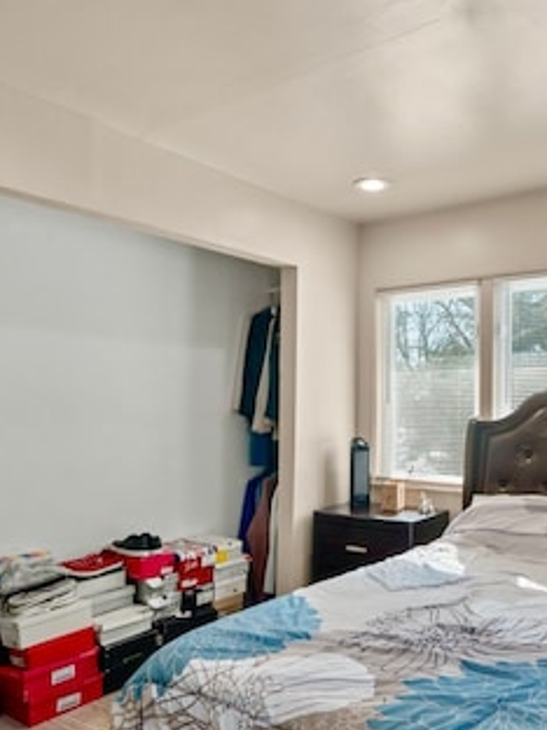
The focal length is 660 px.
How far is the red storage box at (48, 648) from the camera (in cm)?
281.0
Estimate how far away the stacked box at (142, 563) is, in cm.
332.6
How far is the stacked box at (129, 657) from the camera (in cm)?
312.9
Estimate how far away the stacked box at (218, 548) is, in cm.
379.5
